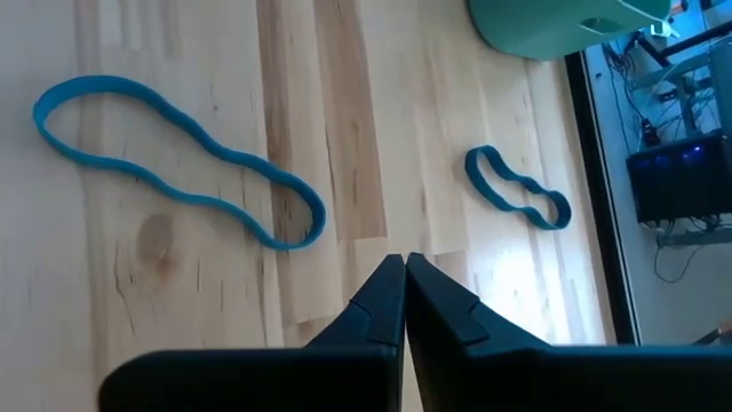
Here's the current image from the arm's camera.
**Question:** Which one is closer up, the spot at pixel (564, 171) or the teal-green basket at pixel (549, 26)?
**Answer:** teal-green basket at pixel (549, 26)

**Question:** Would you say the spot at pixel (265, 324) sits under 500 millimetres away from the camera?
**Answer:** yes

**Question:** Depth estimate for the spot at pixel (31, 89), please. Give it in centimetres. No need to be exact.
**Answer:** 18

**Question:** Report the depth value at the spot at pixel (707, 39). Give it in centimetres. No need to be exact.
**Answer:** 267

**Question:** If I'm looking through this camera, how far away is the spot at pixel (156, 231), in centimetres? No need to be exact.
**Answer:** 20

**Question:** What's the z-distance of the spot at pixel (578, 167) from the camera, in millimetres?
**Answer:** 456

